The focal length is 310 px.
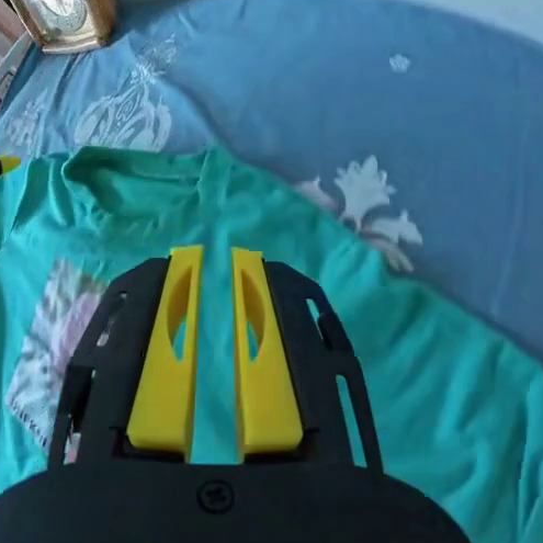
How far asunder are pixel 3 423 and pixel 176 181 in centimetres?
53.0

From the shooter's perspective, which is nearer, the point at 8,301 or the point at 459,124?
the point at 459,124

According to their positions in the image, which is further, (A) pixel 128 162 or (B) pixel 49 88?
(B) pixel 49 88

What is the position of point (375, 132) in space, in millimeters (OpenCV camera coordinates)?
(122, -154, 319)

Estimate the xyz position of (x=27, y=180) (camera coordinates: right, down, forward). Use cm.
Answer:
(-47.6, -18.0, 46.5)

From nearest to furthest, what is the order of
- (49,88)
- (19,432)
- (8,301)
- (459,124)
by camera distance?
(459,124) → (19,432) → (8,301) → (49,88)

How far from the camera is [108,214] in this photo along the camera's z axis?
39.6 cm

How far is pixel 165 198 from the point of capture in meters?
0.371

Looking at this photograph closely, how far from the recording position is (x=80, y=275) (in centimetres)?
39.2

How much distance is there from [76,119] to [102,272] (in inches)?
14.83

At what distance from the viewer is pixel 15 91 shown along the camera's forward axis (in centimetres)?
65.0

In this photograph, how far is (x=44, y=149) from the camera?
51.1cm

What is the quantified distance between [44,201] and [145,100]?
263 mm

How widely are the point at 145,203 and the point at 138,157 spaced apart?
3.27 inches

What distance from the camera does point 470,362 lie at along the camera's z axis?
0.245 m

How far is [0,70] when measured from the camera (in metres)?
0.572

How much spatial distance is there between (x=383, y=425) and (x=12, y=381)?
1.852 ft

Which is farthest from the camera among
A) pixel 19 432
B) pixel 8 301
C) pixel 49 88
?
pixel 49 88

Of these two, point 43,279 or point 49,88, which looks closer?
point 43,279

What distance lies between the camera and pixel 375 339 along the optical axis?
27.4 centimetres

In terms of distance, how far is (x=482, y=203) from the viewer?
0.900 ft

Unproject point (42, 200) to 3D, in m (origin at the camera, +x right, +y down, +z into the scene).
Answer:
(-0.419, -0.131, 0.453)

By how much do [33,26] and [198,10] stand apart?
2.032 ft
